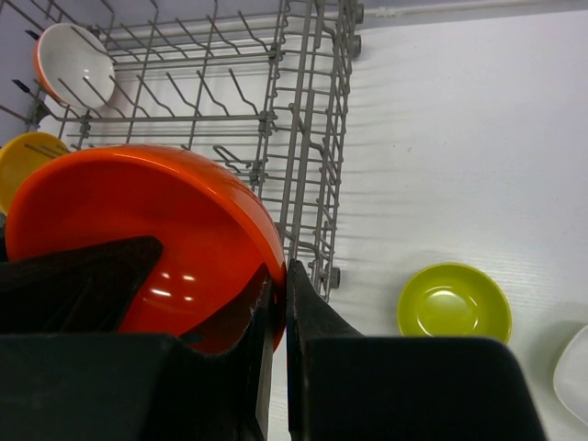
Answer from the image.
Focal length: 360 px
Prompt: Between the dish rack seen at (248, 91) and the red-orange bowl seen at (93, 197), which is nearer the lens? Answer in a sentence.
Response: The red-orange bowl is nearer.

Prompt: Check whether the plain white bowl seen at (70, 59) measures more than 61 millimeters from side to side.
Response: yes

Prompt: In the actual world, the small grey wheel seen at (356, 50) is how far from the plain white bowl seen at (70, 59), in millimetres? Answer in a sentence.
Response: I get 414 millimeters.

